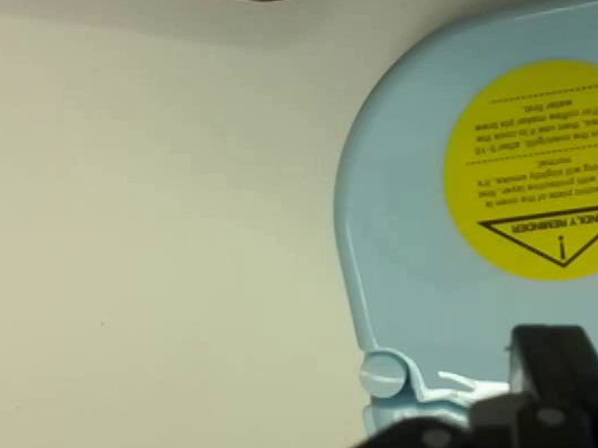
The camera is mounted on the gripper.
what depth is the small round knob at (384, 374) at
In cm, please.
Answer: 25.8
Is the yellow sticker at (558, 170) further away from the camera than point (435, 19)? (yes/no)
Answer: no
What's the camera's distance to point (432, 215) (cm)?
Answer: 24.3
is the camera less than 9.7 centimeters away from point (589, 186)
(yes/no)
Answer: no
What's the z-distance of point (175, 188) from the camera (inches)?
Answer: 18.9
